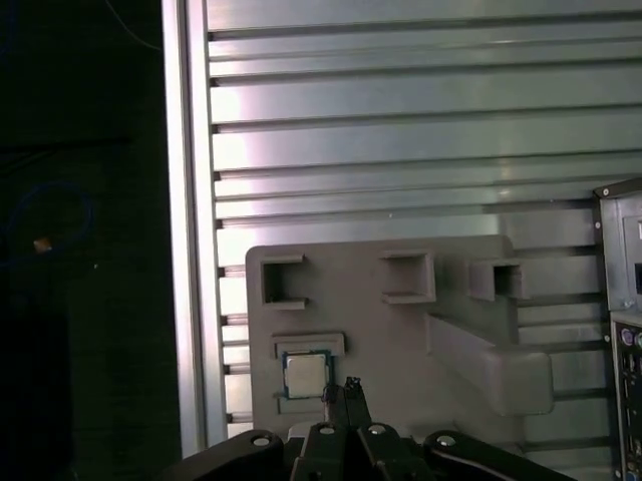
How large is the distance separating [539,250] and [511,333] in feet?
0.244

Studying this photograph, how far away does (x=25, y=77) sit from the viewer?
3.914 feet

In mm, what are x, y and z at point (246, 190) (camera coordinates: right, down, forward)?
(-63, -46, 331)

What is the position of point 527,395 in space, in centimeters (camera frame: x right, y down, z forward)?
(9.4, 6.9, 18.0)

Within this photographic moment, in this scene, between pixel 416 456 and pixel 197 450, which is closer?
pixel 416 456

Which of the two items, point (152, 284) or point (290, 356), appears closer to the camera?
point (290, 356)

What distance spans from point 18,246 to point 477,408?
1.345 m

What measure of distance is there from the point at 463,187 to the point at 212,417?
28.3 centimetres

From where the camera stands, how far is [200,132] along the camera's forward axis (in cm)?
33.1

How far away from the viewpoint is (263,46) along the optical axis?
1.099ft

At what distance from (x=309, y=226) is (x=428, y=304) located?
0.116 meters

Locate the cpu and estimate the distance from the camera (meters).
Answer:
(304, 374), 0.304 meters

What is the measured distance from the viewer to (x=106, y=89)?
1.195 metres

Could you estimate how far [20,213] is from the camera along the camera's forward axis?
1177mm

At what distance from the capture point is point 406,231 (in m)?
0.329

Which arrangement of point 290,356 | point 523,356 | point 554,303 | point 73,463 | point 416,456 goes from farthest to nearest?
point 73,463 > point 554,303 > point 290,356 > point 523,356 > point 416,456

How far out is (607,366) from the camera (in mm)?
327

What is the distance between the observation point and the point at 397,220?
13.01 inches
